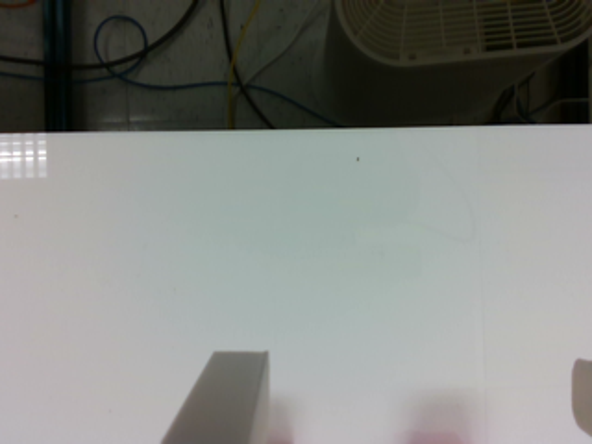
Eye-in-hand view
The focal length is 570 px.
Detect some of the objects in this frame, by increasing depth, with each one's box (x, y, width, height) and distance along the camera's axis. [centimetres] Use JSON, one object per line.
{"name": "beige plastic air purifier", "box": [314, 0, 278, 126], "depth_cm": 82.1}
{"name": "black cable", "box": [0, 0, 200, 70], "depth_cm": 126.7}
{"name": "black cable", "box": [492, 87, 22, 37], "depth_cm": 130.0}
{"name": "black cable", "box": [516, 72, 20, 52], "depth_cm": 130.2}

